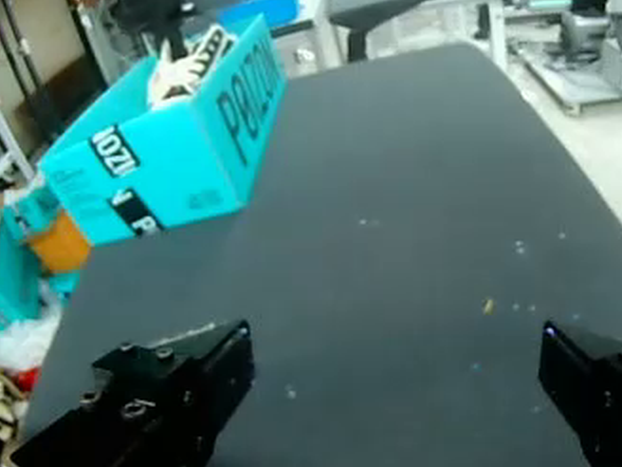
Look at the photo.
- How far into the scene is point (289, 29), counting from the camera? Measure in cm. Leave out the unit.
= 136.2
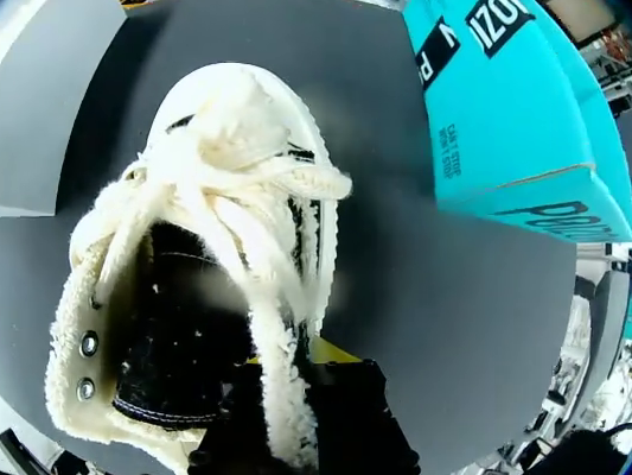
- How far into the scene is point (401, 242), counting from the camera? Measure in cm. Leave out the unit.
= 20.9
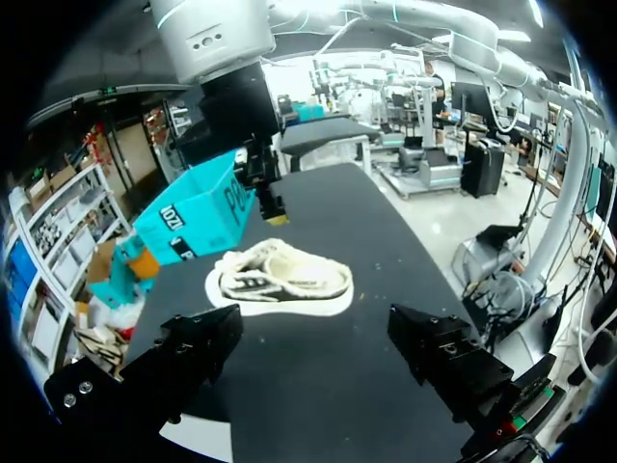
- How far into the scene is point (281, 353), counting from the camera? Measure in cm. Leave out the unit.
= 25.8
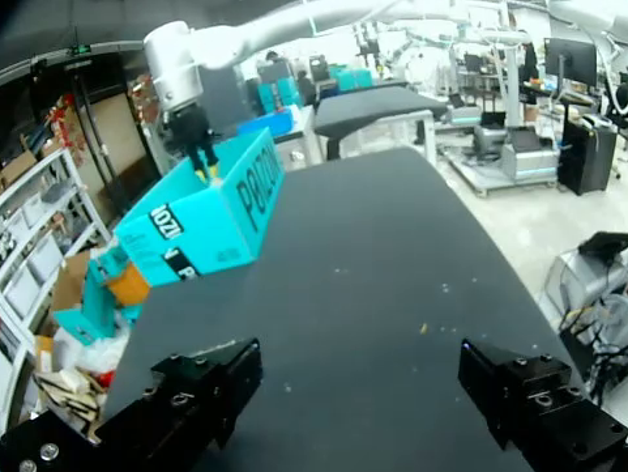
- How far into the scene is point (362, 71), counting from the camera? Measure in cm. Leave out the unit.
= 246.1
